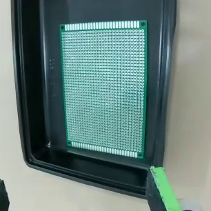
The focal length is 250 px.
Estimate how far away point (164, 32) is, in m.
0.156
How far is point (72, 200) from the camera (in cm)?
27.8
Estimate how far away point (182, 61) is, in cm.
18.3
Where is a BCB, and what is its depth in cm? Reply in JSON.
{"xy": [103, 85], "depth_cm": 21.7}
